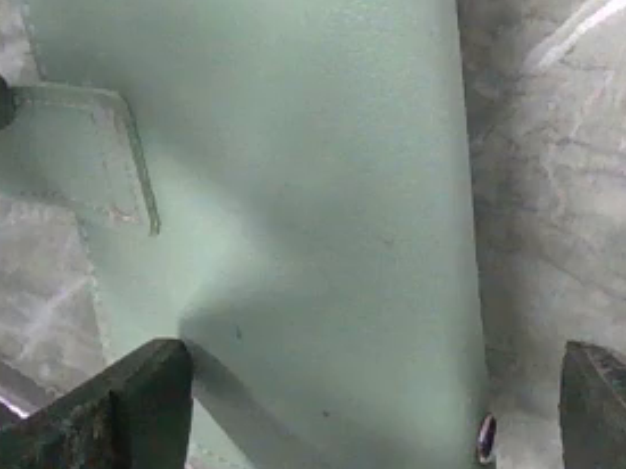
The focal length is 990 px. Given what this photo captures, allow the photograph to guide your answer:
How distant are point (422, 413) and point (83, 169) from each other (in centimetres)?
6.5

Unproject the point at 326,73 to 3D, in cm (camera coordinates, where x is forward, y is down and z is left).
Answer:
(11.3, -1.8, -0.2)

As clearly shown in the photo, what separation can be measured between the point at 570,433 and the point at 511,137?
0.04 meters

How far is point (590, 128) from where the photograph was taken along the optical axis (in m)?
0.13

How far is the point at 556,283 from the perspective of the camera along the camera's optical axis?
0.14 m

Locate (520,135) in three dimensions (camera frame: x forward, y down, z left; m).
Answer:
(0.138, -0.014, -0.030)

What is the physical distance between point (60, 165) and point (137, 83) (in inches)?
1.10

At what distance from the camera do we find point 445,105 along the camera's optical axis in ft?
0.37

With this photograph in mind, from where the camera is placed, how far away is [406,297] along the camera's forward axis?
0.12m

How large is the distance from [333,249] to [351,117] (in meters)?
0.02

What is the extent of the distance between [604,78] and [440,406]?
49 mm

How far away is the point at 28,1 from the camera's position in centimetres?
15.0

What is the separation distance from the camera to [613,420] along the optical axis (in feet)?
0.35

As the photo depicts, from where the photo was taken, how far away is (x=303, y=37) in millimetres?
113

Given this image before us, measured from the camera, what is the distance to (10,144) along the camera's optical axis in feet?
0.55

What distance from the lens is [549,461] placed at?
0.16m

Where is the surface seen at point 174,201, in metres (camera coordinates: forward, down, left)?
(0.142, -0.005, 0.019)
